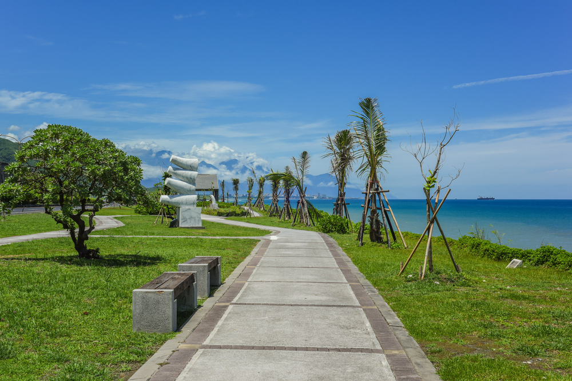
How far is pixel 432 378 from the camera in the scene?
4266 mm

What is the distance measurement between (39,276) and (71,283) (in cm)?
99

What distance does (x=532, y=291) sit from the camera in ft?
27.9

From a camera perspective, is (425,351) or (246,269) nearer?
(425,351)

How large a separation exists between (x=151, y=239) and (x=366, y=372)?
14.1 m

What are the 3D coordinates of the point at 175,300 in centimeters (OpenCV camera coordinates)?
(-154, 154, 575)

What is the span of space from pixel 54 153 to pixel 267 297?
22.0 ft

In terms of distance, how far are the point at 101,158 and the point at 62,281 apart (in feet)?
11.4

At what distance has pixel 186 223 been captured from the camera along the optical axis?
79.7 feet

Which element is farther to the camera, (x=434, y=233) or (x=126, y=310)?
(x=434, y=233)

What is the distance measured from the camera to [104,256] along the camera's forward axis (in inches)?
467

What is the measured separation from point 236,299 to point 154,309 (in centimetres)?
209

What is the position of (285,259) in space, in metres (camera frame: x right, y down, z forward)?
(-0.03, 2.06, 12.38)

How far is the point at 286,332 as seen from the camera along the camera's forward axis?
5.60 metres

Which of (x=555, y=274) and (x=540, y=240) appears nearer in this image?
(x=555, y=274)

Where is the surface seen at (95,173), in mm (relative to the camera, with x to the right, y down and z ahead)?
(-4739, -426, 10219)

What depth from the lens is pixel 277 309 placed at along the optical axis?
6.73 metres

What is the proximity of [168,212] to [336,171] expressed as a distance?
16.0m

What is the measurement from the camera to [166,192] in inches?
1227

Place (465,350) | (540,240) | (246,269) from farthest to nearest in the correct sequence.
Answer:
(540,240) → (246,269) → (465,350)

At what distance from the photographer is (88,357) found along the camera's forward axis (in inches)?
185

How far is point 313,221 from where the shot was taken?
28.7 m

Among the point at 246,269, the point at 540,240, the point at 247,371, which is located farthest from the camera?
the point at 540,240
